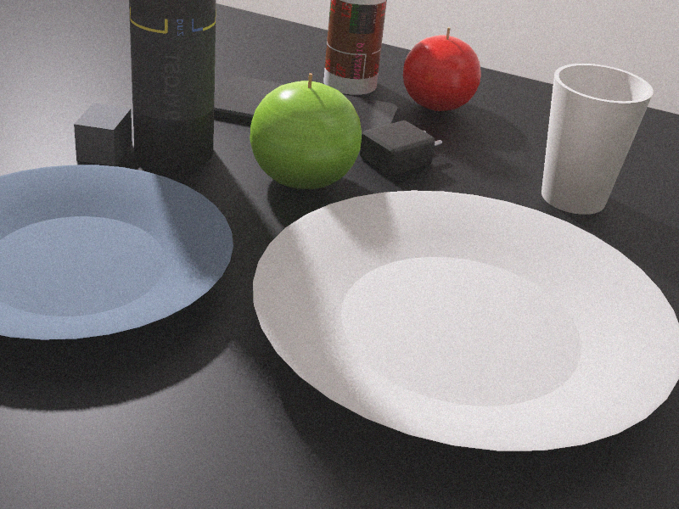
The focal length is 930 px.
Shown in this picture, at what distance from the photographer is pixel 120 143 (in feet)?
2.280

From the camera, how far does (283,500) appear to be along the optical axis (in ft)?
1.437

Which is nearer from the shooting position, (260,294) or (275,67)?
(260,294)

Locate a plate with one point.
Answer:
[468,321]

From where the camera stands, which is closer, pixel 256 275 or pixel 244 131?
pixel 256 275

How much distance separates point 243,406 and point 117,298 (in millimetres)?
115

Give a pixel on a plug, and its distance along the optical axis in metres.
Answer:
[397, 148], 0.704 metres

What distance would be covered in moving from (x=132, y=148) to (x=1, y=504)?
35.4 centimetres

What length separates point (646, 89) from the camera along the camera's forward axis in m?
0.663

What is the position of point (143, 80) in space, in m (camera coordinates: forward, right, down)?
(0.661, -0.138, -0.123)

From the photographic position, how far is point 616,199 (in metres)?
0.717

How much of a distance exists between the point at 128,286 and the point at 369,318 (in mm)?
146

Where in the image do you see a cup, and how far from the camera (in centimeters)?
[590,133], 65.0 centimeters

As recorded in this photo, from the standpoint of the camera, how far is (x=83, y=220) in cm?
61.8

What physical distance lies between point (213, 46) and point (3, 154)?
177 mm

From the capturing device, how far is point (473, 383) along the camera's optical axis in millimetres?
515

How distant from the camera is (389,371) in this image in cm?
51.7

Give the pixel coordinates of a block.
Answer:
(103, 134)

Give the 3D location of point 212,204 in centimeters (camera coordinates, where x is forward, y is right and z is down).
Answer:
(61.7, -8.4, -3.3)

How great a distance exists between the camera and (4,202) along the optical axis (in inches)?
24.03

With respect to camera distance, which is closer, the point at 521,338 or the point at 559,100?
the point at 521,338
